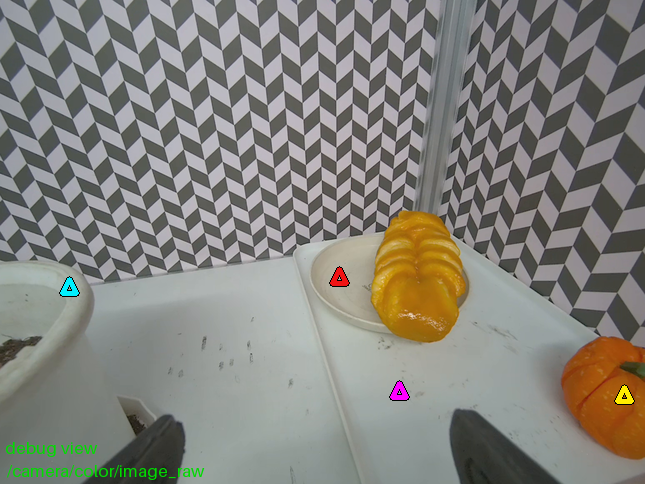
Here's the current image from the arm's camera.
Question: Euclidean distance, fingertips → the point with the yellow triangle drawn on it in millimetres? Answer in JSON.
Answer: {"result_mm": 248}

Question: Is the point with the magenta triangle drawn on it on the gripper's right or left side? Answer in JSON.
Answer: {"result": "right"}

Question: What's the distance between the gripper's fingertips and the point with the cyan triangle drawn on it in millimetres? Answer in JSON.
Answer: {"result_mm": 150}

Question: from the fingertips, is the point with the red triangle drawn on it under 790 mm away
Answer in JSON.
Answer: {"result": true}

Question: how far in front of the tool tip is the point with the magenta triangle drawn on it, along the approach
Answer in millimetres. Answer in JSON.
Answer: {"result_mm": 118}

